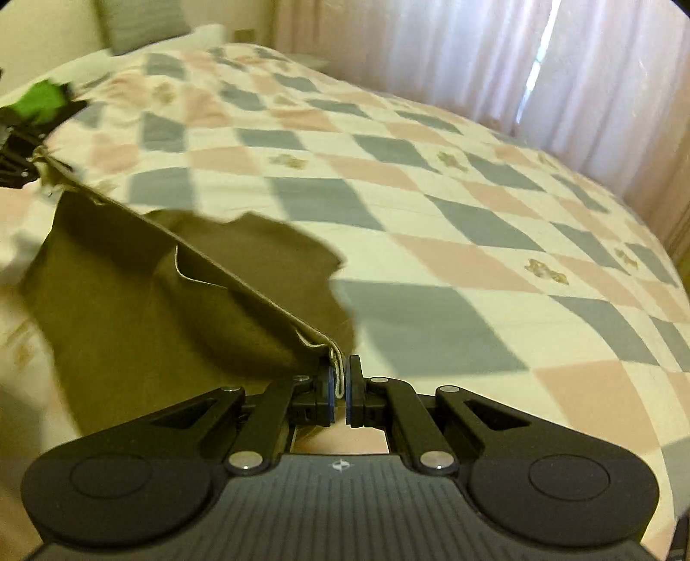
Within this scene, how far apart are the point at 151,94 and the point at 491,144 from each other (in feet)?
3.096

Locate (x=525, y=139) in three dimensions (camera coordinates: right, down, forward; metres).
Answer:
(0.853, -0.741, 1.223)

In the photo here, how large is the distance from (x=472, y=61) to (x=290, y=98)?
97.4 centimetres

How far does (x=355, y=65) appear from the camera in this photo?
1.384 metres

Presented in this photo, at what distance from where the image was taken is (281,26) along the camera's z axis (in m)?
1.386

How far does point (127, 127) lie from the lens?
548 millimetres

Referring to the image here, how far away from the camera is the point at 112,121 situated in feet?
1.730

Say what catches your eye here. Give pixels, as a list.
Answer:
- bed [474, 225]
- olive garment [142, 311]
- pillow [142, 21]

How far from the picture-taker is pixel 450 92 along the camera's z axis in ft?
4.152

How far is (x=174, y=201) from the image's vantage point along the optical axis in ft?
1.368

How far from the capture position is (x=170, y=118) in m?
0.604

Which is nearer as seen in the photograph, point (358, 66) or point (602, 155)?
point (602, 155)

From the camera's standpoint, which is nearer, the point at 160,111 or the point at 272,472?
the point at 272,472

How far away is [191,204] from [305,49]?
64.34 inches

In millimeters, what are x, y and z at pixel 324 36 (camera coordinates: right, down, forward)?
(-118, -1423, 1339)

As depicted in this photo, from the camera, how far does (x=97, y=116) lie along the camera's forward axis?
1.665 feet

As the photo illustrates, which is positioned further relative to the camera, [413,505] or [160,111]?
[160,111]

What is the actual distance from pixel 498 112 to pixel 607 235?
94.5 centimetres
